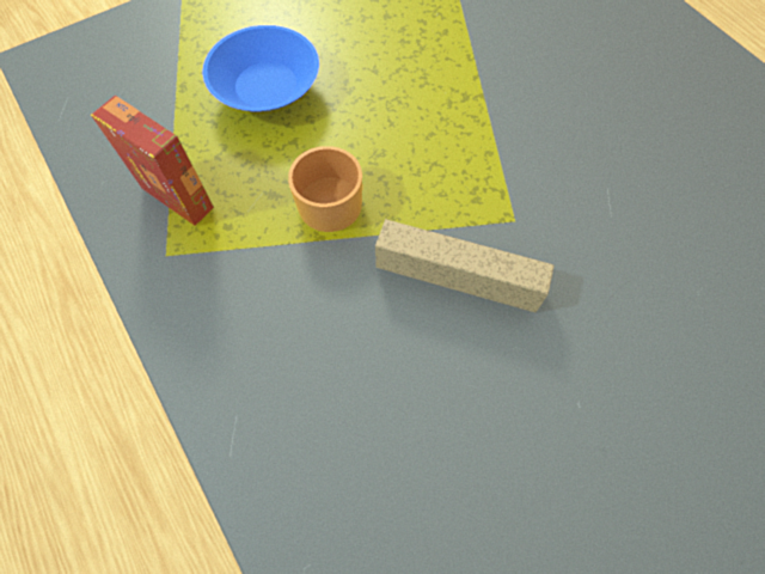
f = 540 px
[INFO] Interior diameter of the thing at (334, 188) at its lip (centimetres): 5
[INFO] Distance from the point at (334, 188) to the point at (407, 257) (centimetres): 10
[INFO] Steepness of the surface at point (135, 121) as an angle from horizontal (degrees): 0
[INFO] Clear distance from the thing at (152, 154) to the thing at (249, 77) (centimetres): 7
